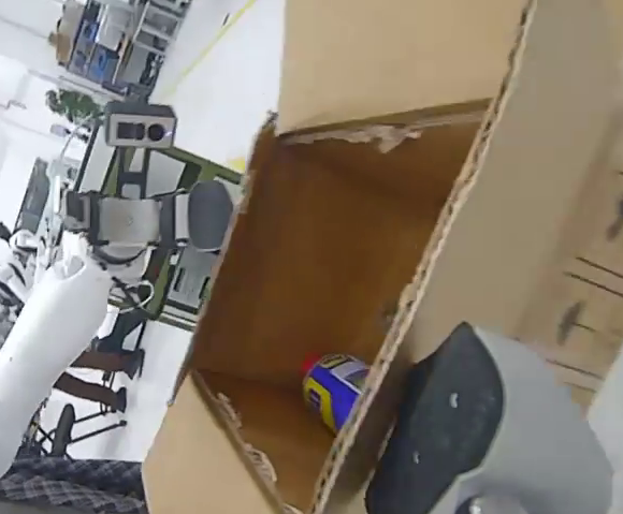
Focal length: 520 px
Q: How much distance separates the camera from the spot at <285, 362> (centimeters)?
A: 51.4 centimeters
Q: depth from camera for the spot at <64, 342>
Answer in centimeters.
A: 53.6 centimeters
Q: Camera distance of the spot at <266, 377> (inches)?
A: 20.0 inches
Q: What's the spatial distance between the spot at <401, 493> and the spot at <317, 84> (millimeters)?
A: 346 millimeters
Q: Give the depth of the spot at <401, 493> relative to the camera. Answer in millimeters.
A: 90 millimeters
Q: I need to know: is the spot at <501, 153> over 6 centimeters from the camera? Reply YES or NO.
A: YES
